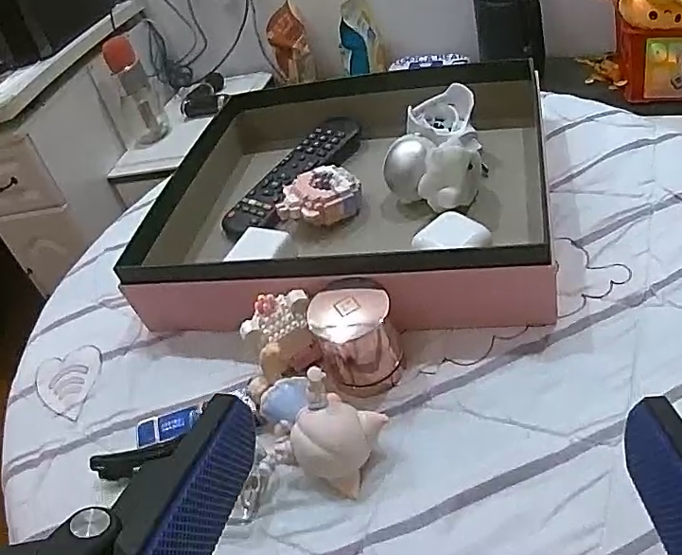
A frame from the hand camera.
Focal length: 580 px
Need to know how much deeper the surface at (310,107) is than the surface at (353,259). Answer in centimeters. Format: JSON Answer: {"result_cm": 19.4}
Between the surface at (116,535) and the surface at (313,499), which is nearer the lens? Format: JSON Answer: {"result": "surface at (116,535)"}
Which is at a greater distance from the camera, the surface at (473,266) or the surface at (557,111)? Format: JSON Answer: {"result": "surface at (557,111)"}
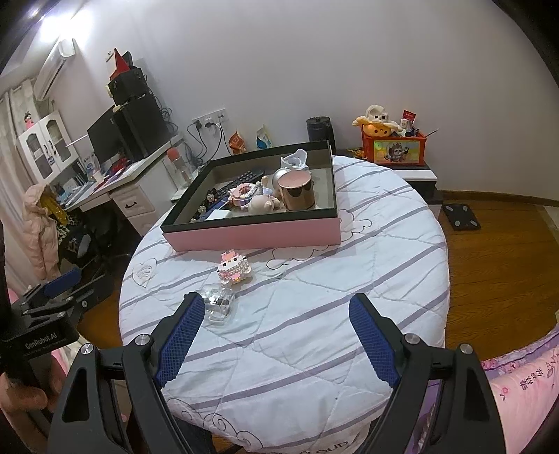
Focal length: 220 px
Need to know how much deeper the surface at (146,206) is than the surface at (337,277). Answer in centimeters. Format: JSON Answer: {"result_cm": 80.0}
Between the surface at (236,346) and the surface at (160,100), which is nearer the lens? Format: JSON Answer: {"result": "surface at (236,346)"}
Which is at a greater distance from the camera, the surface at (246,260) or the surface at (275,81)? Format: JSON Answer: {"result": "surface at (275,81)"}
